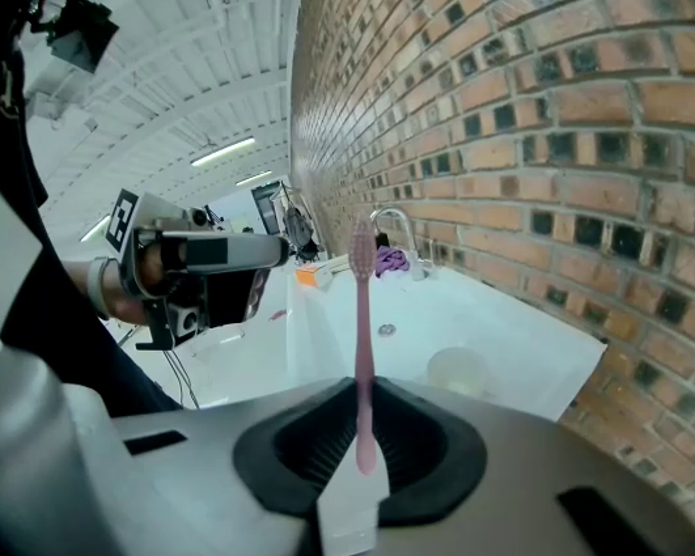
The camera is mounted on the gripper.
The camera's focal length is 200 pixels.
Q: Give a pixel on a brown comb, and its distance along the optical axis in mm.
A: I can't see the brown comb here.
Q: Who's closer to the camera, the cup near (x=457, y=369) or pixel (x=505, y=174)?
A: I'd say the cup near (x=457, y=369).
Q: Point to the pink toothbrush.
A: (x=361, y=349)
